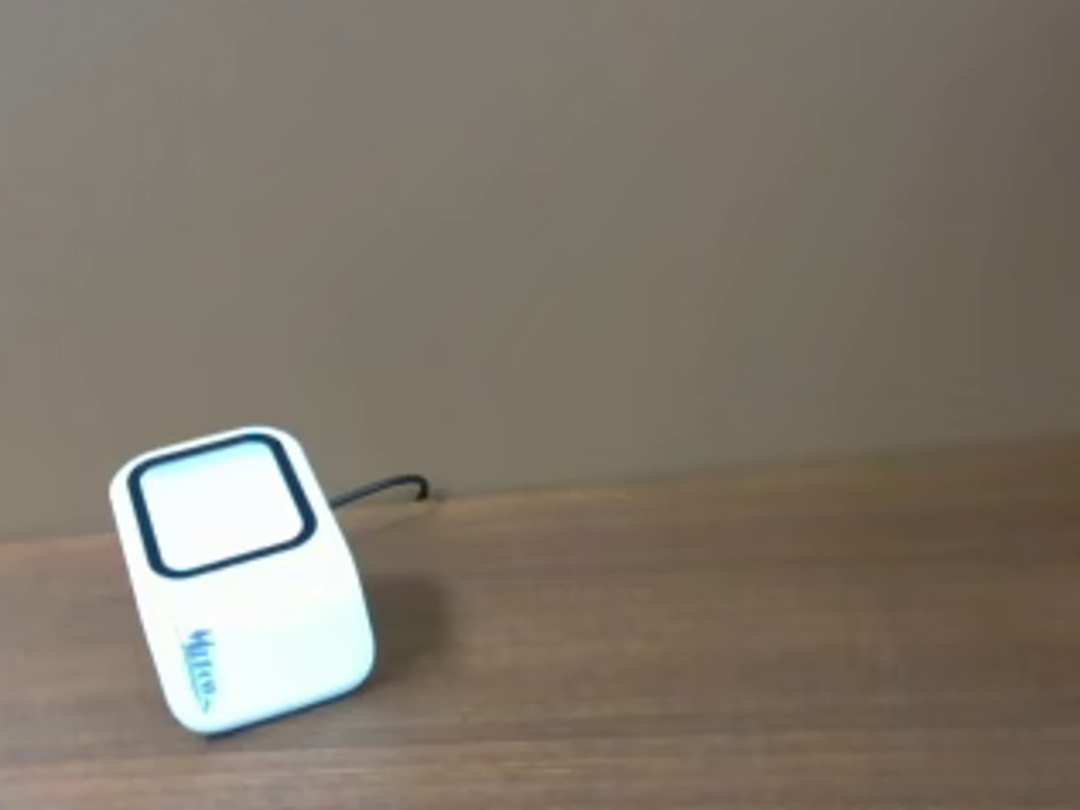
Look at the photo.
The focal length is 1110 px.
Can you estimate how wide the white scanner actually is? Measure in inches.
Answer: 3.5 inches
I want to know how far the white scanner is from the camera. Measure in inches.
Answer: 17.8 inches
